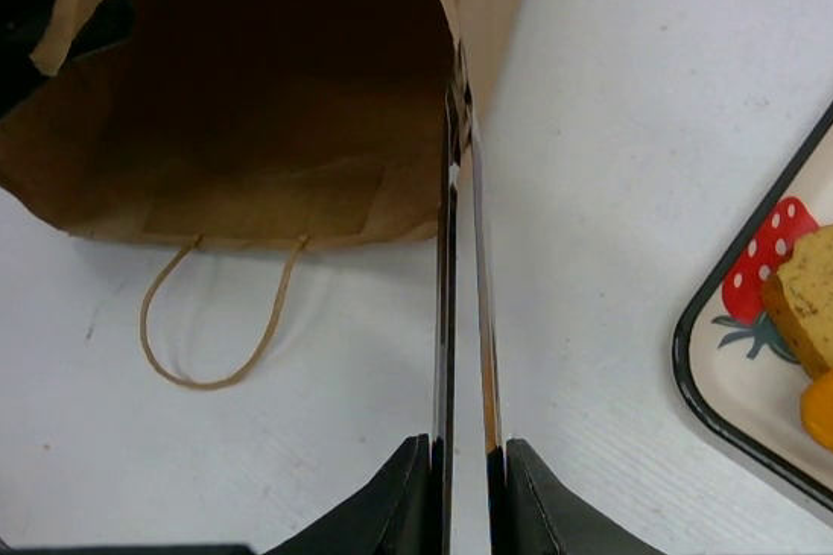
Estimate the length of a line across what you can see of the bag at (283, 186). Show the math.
Actual size ≈ 23.4 cm
Endpoints: (0, 186), (438, 186)
Size in the image = 438 − 0 = 438 px
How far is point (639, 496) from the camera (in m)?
0.288
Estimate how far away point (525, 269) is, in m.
0.324
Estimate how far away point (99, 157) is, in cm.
35.7
